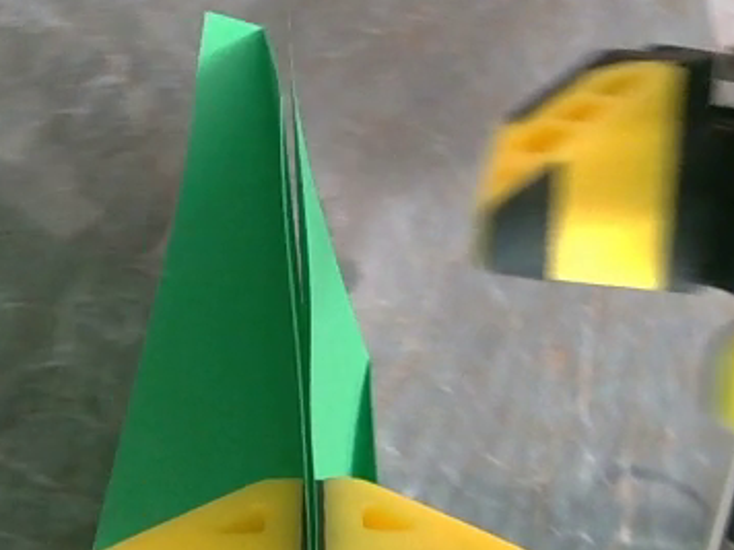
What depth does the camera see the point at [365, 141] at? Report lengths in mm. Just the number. 220
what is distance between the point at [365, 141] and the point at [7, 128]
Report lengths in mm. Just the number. 106
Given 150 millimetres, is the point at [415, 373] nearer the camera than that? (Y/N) N
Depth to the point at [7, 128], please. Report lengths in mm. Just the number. 135
